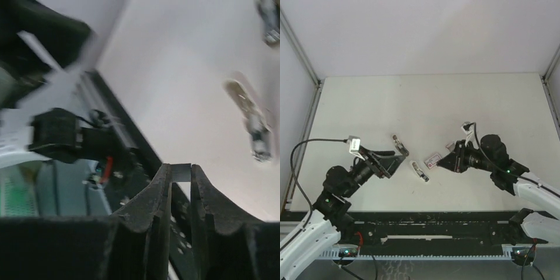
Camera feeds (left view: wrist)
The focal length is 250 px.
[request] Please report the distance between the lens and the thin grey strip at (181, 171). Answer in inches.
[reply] about 5.6 in
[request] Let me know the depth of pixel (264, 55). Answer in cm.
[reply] about 29.2 cm
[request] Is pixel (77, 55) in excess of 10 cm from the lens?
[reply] yes
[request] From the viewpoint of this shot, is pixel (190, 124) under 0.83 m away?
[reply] yes
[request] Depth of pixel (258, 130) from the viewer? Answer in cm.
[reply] about 26.2 cm
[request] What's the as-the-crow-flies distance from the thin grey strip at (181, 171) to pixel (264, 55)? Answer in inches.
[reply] about 9.3 in
